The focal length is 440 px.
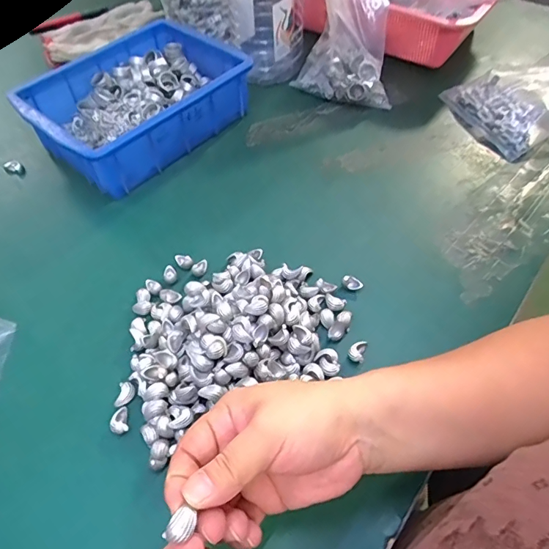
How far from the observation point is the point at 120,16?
2.330 ft

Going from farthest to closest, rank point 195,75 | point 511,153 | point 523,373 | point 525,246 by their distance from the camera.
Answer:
point 195,75
point 511,153
point 525,246
point 523,373

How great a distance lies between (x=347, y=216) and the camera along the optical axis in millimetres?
474

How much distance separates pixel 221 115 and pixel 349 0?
214 millimetres

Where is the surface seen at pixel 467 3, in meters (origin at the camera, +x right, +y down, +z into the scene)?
(0.252, -0.355, 0.582)

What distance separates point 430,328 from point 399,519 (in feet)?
0.539

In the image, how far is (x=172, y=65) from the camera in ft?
1.889

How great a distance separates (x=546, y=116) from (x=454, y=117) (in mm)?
100

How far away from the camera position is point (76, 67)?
0.534 metres

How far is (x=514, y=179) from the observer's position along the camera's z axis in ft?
1.620

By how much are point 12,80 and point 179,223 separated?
0.405 m

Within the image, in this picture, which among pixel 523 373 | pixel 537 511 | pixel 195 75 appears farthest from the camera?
pixel 195 75

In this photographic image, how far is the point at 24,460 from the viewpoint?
32.7 cm

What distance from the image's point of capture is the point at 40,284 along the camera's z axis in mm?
423

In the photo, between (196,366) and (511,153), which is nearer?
(196,366)

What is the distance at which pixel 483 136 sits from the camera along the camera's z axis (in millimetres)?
537

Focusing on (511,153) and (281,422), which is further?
(511,153)

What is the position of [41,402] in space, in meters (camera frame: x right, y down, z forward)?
(-0.189, 0.104, 0.353)

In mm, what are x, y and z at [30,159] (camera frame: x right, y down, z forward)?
(-301, -142, 537)

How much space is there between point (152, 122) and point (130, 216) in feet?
0.347

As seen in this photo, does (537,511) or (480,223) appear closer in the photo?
(537,511)

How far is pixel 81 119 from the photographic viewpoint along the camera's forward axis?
20.89 inches

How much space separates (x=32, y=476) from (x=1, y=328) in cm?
13.7
